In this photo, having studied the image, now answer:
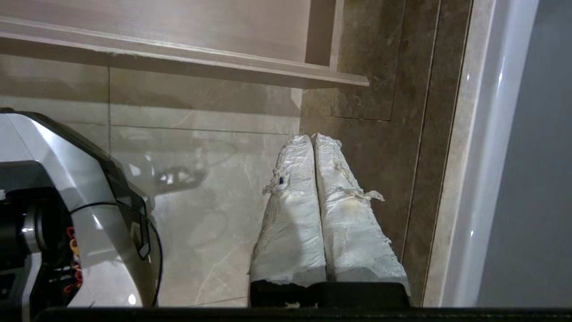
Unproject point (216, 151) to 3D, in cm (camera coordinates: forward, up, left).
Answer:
(84.2, 2.4, 20.7)

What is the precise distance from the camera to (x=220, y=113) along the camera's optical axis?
32.54 inches

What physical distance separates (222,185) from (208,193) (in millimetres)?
48

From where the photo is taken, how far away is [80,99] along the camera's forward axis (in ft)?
2.235

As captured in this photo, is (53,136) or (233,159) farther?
(233,159)

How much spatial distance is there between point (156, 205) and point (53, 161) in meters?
0.302

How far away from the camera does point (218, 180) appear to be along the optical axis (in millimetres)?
861

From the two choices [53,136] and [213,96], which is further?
[213,96]

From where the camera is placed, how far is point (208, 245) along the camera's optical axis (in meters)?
0.868

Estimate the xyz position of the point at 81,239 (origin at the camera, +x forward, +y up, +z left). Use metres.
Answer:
(0.542, -0.152, 0.392)

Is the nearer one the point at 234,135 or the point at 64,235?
the point at 64,235

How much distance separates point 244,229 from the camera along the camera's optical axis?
35.89 inches

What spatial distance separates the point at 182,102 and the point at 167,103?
0.131ft

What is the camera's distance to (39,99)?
0.644 meters

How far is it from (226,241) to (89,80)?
22.32 inches

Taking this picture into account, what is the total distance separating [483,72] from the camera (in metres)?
0.420

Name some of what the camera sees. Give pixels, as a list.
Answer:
- drawer [178, 49]

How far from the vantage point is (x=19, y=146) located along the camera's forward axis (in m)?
0.506
